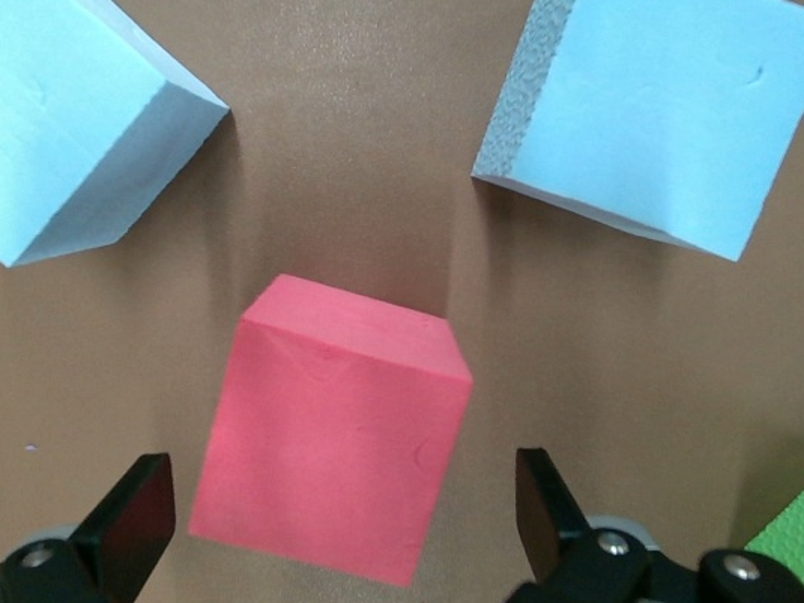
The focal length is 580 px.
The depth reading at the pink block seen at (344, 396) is 14cm.
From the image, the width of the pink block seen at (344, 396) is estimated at 6cm.
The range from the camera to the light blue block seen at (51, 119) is 13cm.
